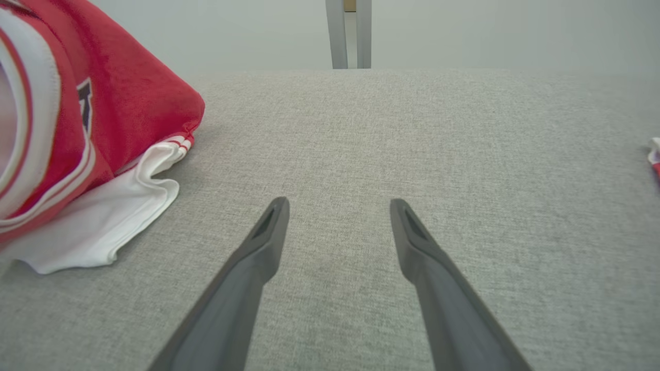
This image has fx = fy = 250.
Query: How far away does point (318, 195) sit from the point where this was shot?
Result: roughly 0.166 m
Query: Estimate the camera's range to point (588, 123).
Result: roughly 0.196 m
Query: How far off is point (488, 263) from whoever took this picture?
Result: roughly 0.125 m
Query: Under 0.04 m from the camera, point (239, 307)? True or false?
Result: false
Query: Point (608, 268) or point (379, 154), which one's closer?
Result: point (608, 268)
